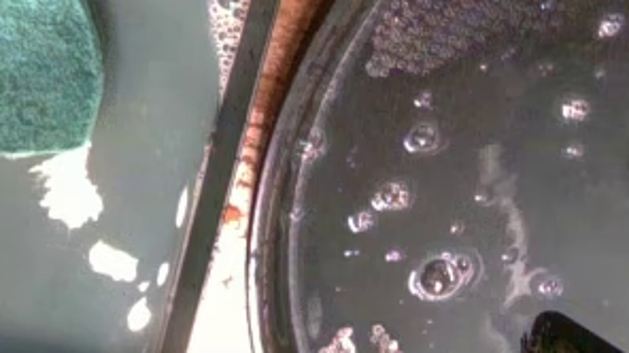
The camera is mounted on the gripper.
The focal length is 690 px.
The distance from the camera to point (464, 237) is 10.5 in.
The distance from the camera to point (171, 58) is 8.9 in.
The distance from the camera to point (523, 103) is 9.9 in.
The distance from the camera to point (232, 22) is 8.8 in.
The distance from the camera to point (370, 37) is 9.2 in.
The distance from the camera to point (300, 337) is 10.6 in.
